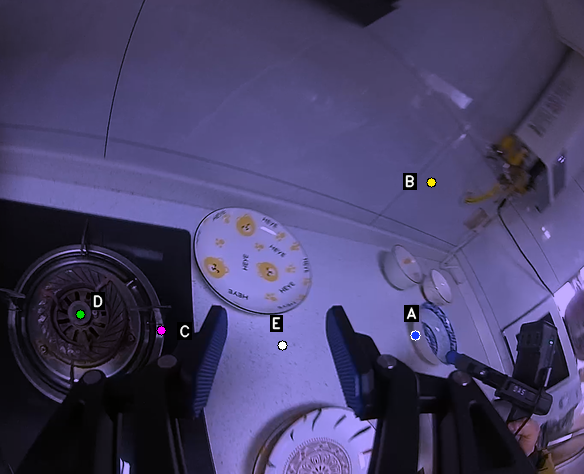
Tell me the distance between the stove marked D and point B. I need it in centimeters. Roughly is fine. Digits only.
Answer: 64
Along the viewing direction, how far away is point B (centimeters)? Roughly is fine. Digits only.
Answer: 51
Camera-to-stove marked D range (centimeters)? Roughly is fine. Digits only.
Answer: 18
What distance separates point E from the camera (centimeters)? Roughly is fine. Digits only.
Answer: 31
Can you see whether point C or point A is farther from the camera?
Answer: point A
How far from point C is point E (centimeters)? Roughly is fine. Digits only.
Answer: 15
